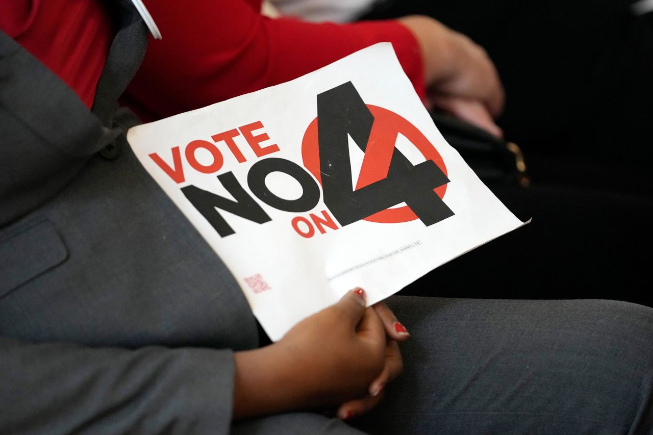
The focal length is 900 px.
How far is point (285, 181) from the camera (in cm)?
72.3
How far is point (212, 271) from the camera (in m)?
0.668
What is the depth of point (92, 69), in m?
0.724
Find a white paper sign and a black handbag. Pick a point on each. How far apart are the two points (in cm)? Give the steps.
White paper sign: pixel (323, 186), depth ≈ 72.9 cm
Black handbag: pixel (484, 152), depth ≈ 102.2 cm
Difference across the image ≈ 18.9 cm
Depth difference = 102.2 − 72.9 = 29.3 cm
Total distance = √(difference across the image² + depth difference²) = √(18.9² + 29.3²) = 34.9 cm
